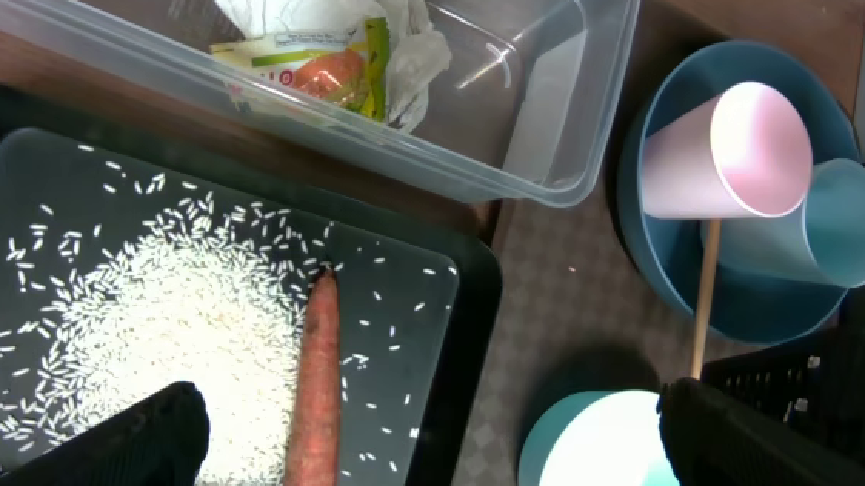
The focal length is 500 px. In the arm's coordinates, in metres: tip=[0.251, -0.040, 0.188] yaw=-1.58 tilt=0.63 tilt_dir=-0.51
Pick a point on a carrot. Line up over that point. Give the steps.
Carrot: pixel (311, 457)
Where the gripper would land: (315, 320)
Gap right in the image ≈ 0.000 m
Gap up in the image ≈ -0.068 m
Image right, in the arm's axes = (cos(yaw), sin(yaw)) = (cos(-1.58), sin(-1.58)) = (-0.009, -1.000)
Image up, in the arm's axes = (-sin(yaw), cos(yaw)) = (1.000, -0.009)
Move = gap right × image right + gap up × image up = 0.000 × (-0.009, -1.000) + (-0.068) × (1.000, -0.009) = (-0.068, 0.001) m
Goal = tip + move = (0.251, -0.040) + (-0.068, 0.001) = (0.183, -0.039) m
Distance to move = √((-0.068)² + 0.001²) = 0.068 m
Lined up before the move (within 0.02 m)? 0.068 ≥ 0.02, so no
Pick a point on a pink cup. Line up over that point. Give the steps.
Pink cup: pixel (728, 157)
Where the gripper would land: (315, 320)
Gap right in the image ≈ 0.221 m
Gap up in the image ≈ 0.093 m
Image right, in the arm's axes = (cos(yaw), sin(yaw)) = (cos(-1.58), sin(-1.58)) = (-0.009, -1.000)
Image up, in the arm's axes = (-sin(yaw), cos(yaw)) = (1.000, -0.009)
Move = gap right × image right + gap up × image up = 0.221 × (-0.009, -1.000) + 0.093 × (1.000, -0.009) = (0.091, -0.222) m
Goal = tip + move = (0.251, -0.040) + (0.091, -0.222) = (0.342, -0.262) m
Distance to move = √(0.091² + (-0.222)²) = 0.240 m
Lined up before the move (within 0.02 m)? 0.240 ≥ 0.02, so no
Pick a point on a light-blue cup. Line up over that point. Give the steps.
Light-blue cup: pixel (845, 206)
Where the gripper would land: (315, 320)
Gap right in the image ≈ 0.323 m
Gap up in the image ≈ 0.071 m
Image right, in the arm's axes = (cos(yaw), sin(yaw)) = (cos(-1.58), sin(-1.58)) = (-0.009, -1.000)
Image up, in the arm's axes = (-sin(yaw), cos(yaw)) = (1.000, -0.009)
Move = gap right × image right + gap up × image up = 0.323 × (-0.009, -1.000) + 0.071 × (1.000, -0.009) = (0.068, -0.324) m
Goal = tip + move = (0.251, -0.040) + (0.068, -0.324) = (0.319, -0.364) m
Distance to move = √(0.068² + (-0.324)²) = 0.331 m
Lined up before the move (within 0.02 m)? 0.331 ≥ 0.02, so no
